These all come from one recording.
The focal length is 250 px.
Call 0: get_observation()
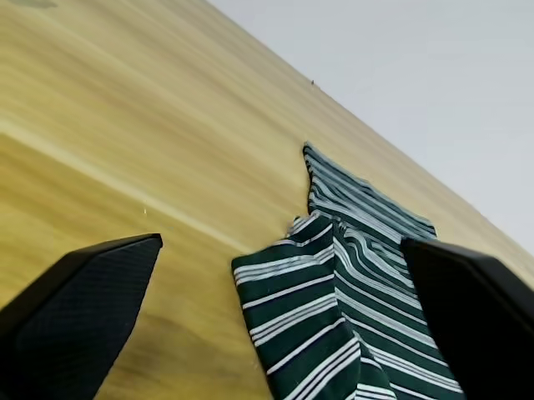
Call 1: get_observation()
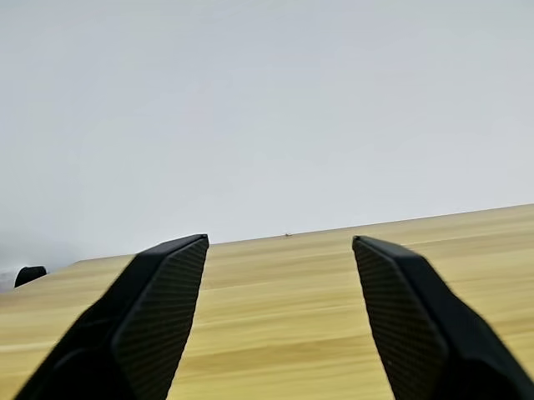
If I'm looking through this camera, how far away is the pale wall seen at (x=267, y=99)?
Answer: 629 millimeters
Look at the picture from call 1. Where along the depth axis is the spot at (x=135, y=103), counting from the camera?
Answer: 632 millimeters
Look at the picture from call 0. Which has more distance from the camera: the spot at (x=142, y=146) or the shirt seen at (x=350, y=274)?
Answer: The shirt seen at (x=350, y=274)
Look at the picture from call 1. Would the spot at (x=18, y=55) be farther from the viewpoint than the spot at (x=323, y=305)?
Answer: Yes
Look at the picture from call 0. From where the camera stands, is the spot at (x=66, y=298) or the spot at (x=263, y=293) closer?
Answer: The spot at (x=66, y=298)
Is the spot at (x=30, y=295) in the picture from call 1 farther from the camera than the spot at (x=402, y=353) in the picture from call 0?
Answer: Yes
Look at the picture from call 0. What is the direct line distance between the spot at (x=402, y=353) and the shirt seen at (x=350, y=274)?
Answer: 71 millimeters
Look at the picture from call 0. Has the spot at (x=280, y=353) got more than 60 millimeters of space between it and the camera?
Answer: Yes
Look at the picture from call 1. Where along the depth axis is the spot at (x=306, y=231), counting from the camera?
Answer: 753 millimeters
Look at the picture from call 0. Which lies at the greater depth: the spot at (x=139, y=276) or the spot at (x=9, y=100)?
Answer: The spot at (x=9, y=100)
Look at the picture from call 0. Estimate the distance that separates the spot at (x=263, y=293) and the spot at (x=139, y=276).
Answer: 96 millimeters
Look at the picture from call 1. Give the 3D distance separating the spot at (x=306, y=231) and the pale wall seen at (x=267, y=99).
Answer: 377 millimeters
